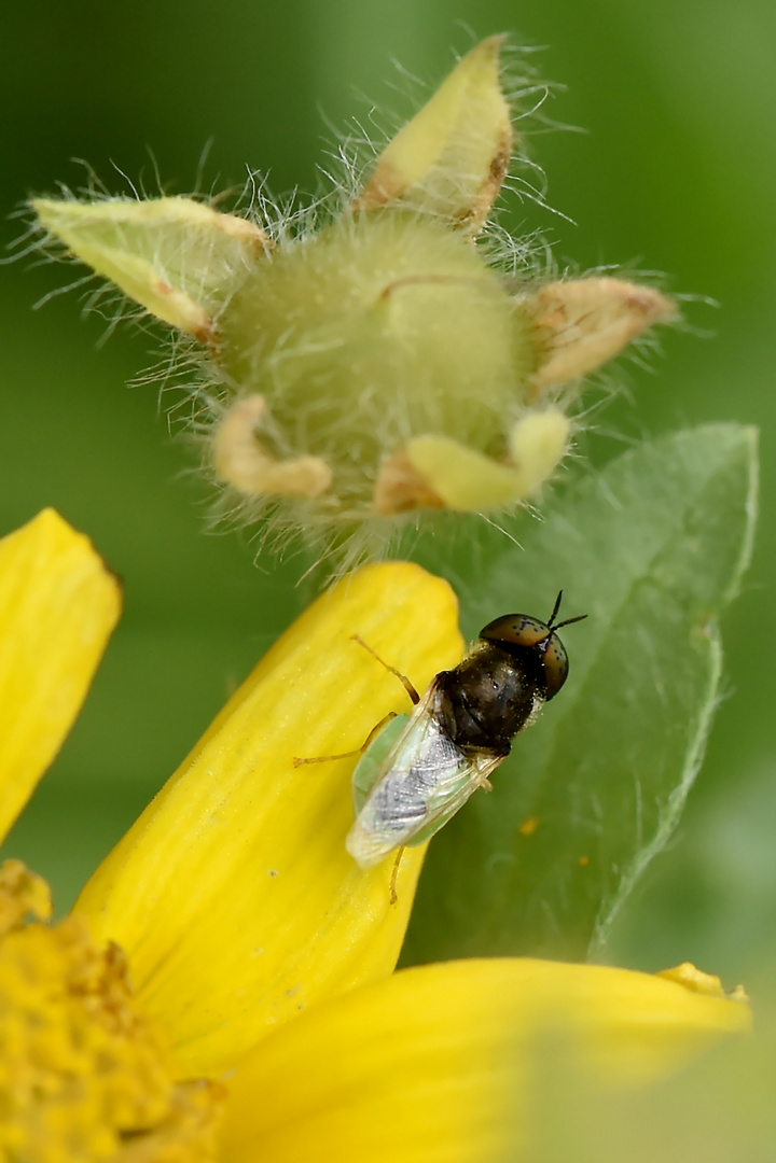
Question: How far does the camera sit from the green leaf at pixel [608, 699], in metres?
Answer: 0.048

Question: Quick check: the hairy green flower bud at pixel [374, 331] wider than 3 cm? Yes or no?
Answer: No

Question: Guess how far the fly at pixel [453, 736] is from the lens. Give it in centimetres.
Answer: 5.0

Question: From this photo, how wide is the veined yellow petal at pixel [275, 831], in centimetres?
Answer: 0.6

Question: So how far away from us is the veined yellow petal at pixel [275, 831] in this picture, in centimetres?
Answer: 4.6

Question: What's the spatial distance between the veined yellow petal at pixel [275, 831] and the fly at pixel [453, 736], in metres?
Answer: 0.006

